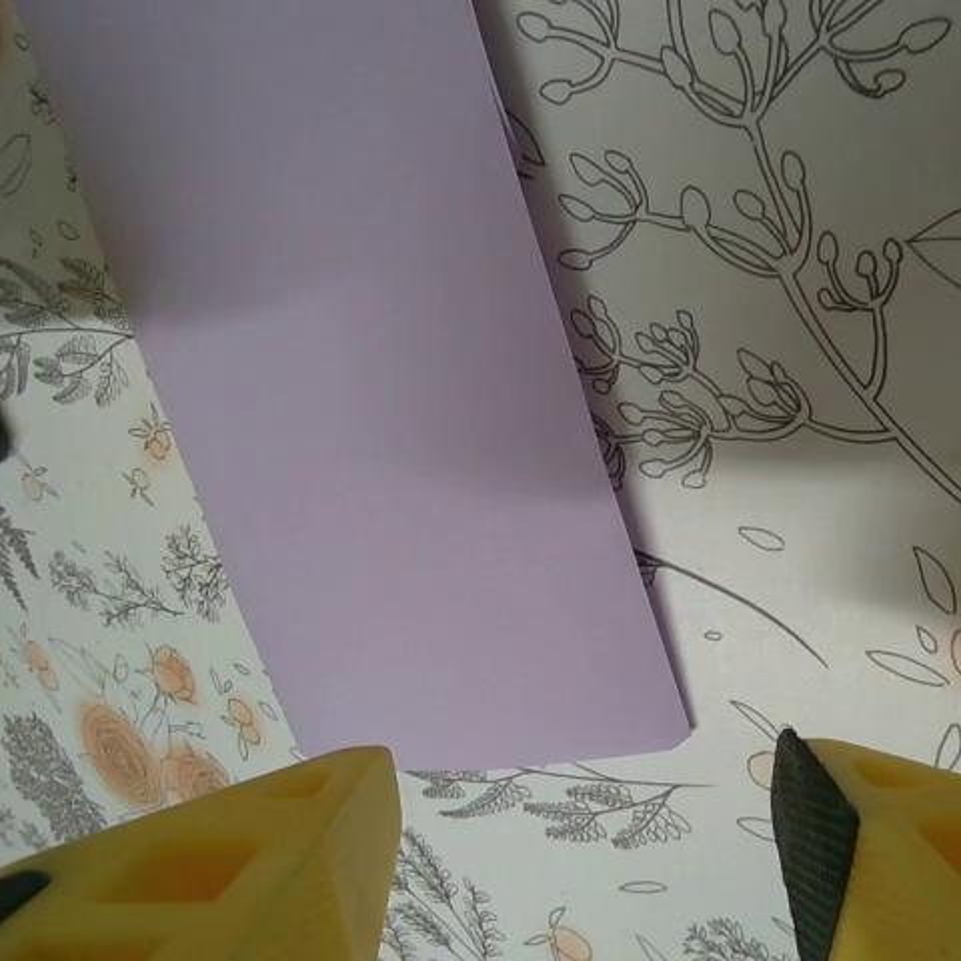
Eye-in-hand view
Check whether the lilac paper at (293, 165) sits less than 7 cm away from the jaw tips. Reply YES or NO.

NO

